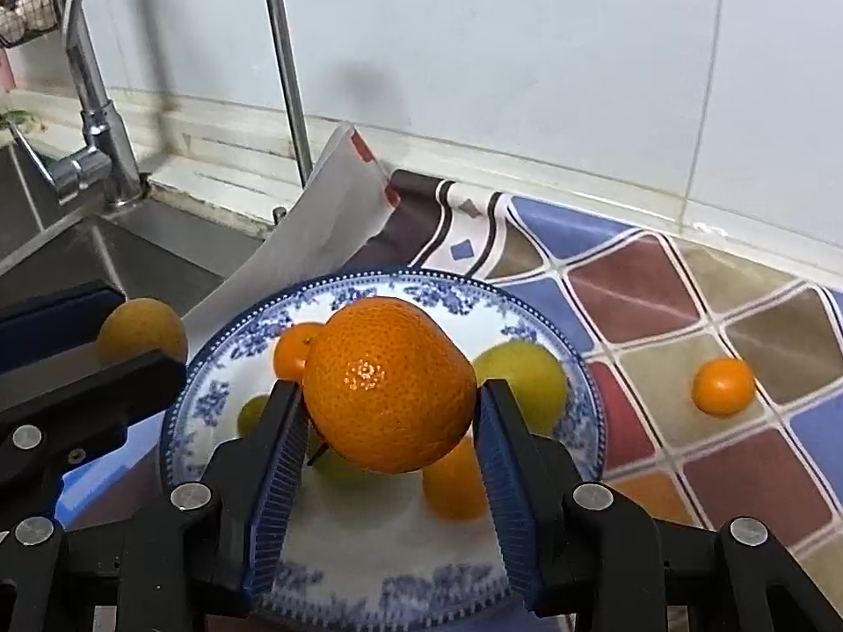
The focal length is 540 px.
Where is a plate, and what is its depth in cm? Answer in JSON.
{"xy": [370, 561], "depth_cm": 20.0}
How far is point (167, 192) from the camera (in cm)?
50.3
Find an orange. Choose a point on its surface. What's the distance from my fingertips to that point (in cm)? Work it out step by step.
Where the fingertips would meet: at (394, 397), depth ≈ 12.9 cm
Orange: at (389, 390), depth ≈ 10.5 cm
Ahead = object depth − fingertip depth = 10.5 − 12.9 = -2.4 cm
Right of the fingertips ≈ -0.1 cm
Down from the fingertips ≈ -0.8 cm
Distance = √(ahead² + right² + down²) = √((-2.4)² + (-0.1)² + (-0.8)²) = 2.5 cm
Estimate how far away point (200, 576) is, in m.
0.064
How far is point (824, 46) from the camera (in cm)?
20.1
